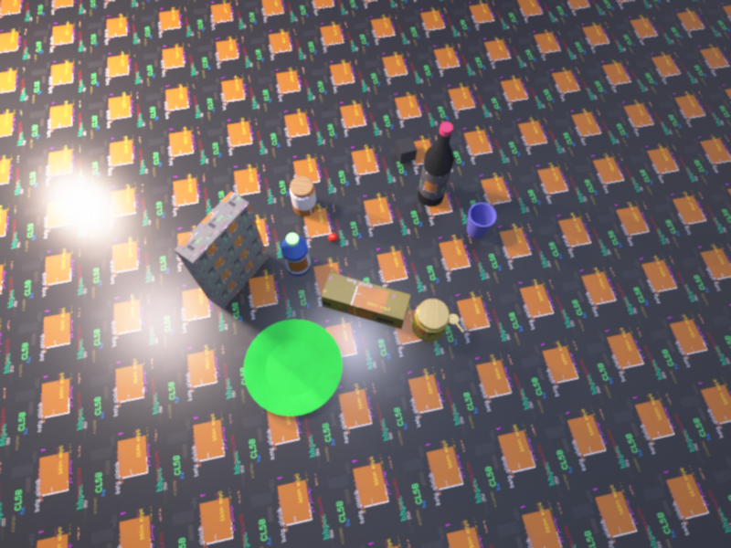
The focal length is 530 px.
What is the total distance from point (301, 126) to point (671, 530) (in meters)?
1.424

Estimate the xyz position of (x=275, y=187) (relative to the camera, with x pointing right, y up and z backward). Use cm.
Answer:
(-26.1, 25.0, -154.9)

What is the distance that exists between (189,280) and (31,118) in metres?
0.774

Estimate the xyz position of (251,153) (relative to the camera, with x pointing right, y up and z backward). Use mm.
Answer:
(-340, 359, -1597)

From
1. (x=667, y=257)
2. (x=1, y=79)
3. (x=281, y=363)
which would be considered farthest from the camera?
(x=1, y=79)

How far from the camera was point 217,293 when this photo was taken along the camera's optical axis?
1.311 m

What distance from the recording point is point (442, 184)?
143.5 centimetres

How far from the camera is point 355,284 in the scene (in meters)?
1.348

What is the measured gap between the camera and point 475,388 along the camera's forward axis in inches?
51.90

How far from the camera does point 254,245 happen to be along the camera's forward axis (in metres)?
1.339

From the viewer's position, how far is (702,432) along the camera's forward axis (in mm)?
1283

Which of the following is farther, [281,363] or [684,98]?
[684,98]

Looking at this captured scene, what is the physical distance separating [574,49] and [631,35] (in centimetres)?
22.0

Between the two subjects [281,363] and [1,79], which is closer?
[281,363]

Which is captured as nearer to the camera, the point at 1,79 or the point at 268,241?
the point at 268,241

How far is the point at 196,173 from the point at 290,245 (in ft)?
1.506

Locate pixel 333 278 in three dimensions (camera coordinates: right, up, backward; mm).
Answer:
(-80, -10, -1354)

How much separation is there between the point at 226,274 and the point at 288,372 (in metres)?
0.284

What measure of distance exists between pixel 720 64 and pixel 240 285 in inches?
67.32

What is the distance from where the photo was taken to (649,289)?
1435mm

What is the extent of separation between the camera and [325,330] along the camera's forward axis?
1.354 meters

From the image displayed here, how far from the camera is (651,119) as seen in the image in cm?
167.3

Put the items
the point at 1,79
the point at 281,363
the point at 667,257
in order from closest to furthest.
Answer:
1. the point at 281,363
2. the point at 667,257
3. the point at 1,79
